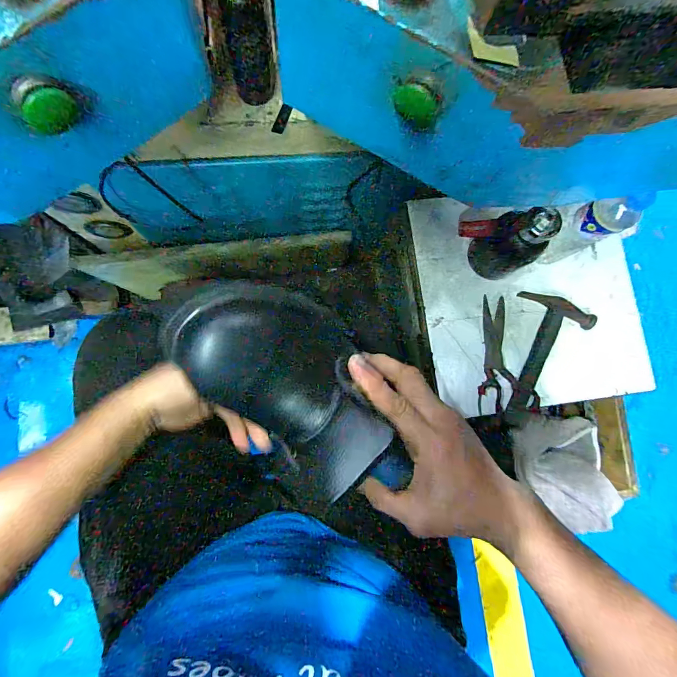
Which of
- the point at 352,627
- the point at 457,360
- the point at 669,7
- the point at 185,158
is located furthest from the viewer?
the point at 457,360

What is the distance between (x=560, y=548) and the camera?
317 millimetres

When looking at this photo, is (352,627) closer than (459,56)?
No

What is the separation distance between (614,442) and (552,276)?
334 mm

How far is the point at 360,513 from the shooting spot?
37.8cm

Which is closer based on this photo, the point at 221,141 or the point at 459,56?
the point at 459,56

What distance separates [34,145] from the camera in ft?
0.866

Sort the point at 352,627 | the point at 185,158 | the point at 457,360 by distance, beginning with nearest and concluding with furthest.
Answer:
the point at 352,627, the point at 185,158, the point at 457,360

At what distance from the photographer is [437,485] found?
0.302 meters

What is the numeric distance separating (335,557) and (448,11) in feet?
1.436

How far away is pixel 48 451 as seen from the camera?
0.319 meters

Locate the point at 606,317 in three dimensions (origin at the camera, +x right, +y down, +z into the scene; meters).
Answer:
(0.488, -0.041, 0.699)

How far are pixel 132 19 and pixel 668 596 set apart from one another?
1694mm

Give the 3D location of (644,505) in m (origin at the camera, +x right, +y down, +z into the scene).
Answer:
(0.921, 0.499, 1.172)

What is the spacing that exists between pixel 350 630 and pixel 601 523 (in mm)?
589

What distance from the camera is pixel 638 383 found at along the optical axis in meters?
0.693

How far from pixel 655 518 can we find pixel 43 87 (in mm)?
1581

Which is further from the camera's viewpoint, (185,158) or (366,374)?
(185,158)

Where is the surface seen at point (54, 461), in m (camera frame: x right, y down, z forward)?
(-0.243, 0.105, 0.315)

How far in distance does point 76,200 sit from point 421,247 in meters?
0.636

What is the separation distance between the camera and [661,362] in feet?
4.130

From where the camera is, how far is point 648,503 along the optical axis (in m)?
1.180

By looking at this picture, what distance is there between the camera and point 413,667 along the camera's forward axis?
10.63 inches
